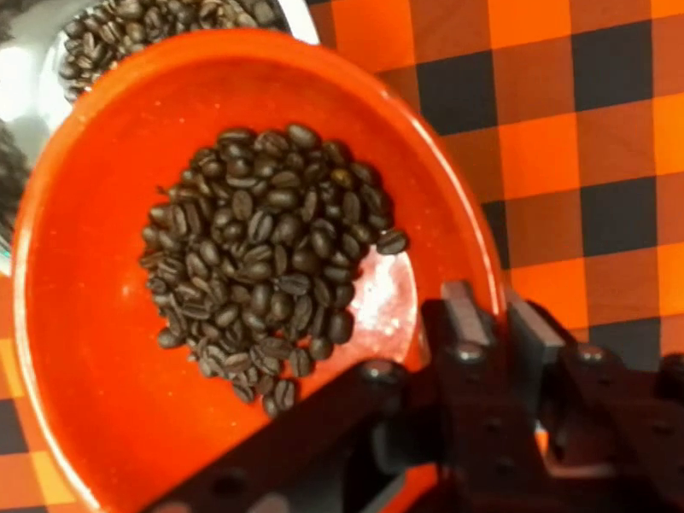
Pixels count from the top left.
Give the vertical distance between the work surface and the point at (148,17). It's 0.018m up.
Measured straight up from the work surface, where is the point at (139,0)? Its height is 0.015m.
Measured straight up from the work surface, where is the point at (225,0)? It's 0.023m up.
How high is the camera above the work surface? The camera is at 0.350m.
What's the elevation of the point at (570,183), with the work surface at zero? Its height is 0.000m.
